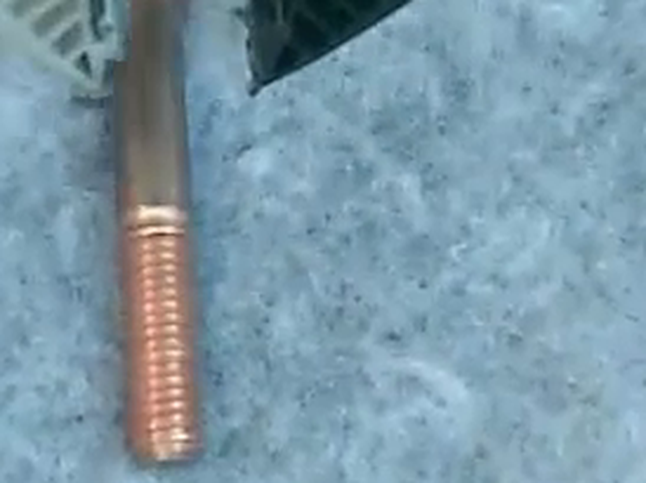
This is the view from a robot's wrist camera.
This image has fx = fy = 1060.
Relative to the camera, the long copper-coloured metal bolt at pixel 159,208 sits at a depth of 129 mm.
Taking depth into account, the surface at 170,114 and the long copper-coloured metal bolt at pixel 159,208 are 14 mm apart.
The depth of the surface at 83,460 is 123 mm.
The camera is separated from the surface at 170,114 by 135 mm.
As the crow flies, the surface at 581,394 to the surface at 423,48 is 52 mm.
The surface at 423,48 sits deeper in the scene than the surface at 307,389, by 22 mm.
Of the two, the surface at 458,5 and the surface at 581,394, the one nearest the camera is the surface at 581,394.
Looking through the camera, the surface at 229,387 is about 129 mm away.
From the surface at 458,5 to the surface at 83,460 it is 84 mm.
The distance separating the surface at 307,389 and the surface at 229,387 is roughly 10 mm.
